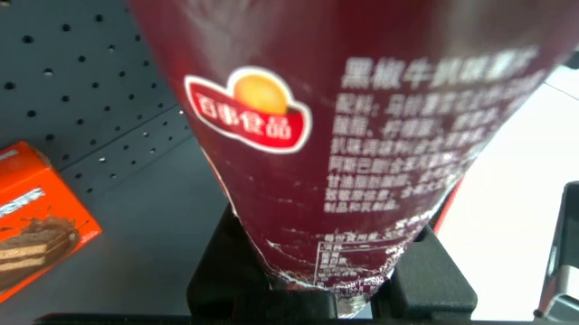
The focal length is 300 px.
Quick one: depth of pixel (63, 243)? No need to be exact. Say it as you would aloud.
Two hundred fifty-one millimetres
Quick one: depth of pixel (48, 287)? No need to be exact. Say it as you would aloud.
Two hundred forty-eight millimetres
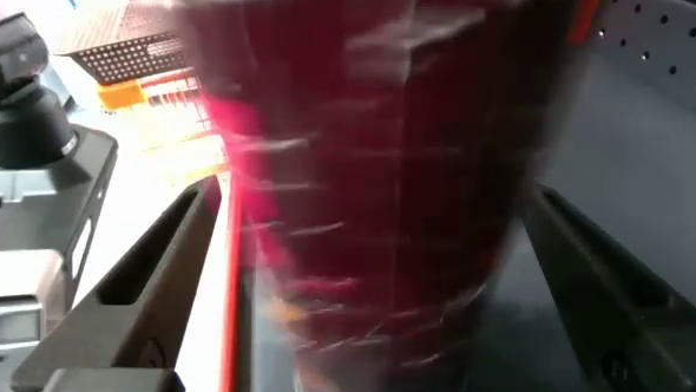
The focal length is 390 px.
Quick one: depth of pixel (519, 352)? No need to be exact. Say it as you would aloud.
One hundred seventy millimetres
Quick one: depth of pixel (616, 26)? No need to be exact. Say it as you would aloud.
Three hundred fifteen millimetres
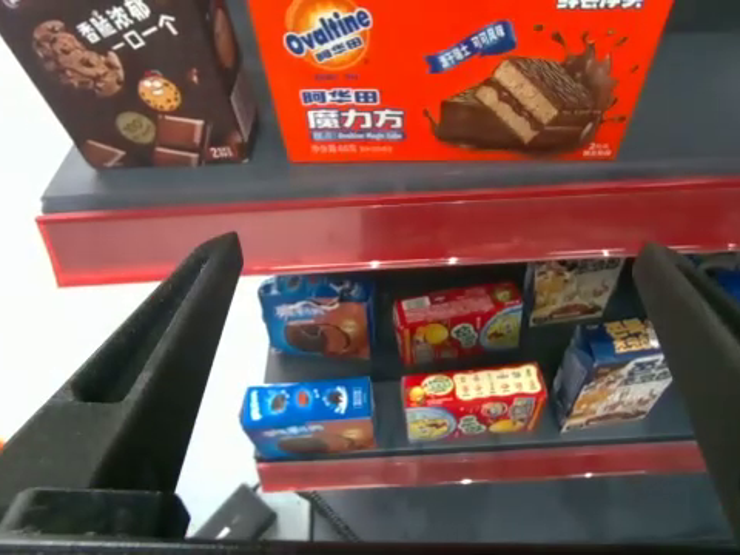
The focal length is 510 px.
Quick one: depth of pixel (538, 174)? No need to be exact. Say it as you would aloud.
Two hundred fifty-eight millimetres
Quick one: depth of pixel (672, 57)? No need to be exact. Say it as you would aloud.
Three hundred fourteen millimetres
